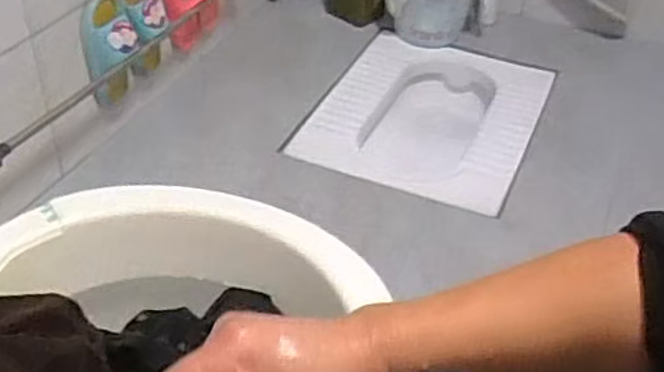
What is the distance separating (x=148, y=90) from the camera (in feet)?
4.824

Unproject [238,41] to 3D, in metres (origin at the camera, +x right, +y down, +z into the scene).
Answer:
(-0.205, -0.319, 1.710)

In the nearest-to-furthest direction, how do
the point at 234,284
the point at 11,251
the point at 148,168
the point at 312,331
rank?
the point at 312,331
the point at 11,251
the point at 234,284
the point at 148,168

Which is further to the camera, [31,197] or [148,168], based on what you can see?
[148,168]

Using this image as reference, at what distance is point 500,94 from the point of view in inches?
65.73

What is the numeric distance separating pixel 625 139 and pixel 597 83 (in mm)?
224

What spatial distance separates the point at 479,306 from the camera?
16.80 inches

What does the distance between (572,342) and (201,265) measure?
26.63 inches

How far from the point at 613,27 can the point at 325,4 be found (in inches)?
27.86

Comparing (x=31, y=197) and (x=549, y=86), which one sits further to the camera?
(x=549, y=86)

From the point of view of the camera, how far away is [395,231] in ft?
4.348

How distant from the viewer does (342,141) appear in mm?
1548

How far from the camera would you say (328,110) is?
1620mm

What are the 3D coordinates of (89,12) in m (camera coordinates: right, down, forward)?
(-0.390, -0.280, 1.264)

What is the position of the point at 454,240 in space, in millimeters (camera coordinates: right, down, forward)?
(212, 94, 1317)

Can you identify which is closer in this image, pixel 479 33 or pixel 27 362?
pixel 27 362

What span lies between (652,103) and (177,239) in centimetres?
112.3

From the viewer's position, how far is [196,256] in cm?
101.6

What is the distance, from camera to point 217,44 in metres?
1.653

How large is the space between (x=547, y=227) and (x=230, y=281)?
1.969 feet

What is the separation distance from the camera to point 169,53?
1.557 m

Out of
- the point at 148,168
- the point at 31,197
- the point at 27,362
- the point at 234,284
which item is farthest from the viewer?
the point at 148,168

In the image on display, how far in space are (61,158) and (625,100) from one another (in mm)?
1151
